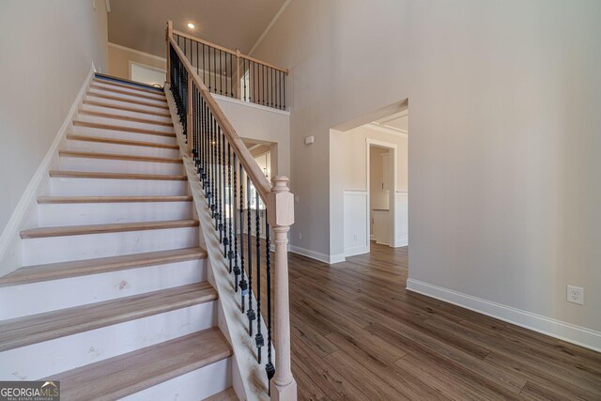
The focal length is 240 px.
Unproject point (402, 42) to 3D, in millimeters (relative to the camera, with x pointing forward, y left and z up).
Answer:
(2734, -1161, 1797)

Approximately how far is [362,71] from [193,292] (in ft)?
10.6

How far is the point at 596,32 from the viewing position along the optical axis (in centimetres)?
162

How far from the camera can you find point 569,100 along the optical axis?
173 centimetres

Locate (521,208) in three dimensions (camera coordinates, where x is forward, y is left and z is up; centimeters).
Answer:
(194, -179, -6)

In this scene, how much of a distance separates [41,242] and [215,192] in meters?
0.95

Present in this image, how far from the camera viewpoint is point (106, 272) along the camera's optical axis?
122 cm

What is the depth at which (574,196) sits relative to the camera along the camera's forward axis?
1.71m

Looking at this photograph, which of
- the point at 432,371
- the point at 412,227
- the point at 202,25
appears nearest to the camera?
the point at 432,371

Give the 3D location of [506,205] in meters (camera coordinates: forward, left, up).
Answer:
(2.03, -1.74, -0.04)

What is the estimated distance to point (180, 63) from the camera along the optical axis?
289 centimetres

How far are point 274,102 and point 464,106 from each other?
3.70 metres

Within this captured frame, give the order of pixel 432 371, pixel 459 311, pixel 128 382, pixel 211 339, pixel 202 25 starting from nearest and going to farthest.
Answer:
pixel 128 382
pixel 211 339
pixel 432 371
pixel 459 311
pixel 202 25

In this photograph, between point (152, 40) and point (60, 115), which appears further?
point (152, 40)

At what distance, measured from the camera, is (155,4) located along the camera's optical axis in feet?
15.8

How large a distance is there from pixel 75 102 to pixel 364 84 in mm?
3251

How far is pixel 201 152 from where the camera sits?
212 cm

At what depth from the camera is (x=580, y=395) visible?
4.15ft

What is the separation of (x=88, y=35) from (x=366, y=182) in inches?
190

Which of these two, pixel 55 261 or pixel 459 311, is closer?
pixel 55 261

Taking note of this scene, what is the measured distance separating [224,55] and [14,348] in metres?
7.29

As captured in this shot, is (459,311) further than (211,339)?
Yes

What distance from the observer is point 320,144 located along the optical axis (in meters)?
3.96
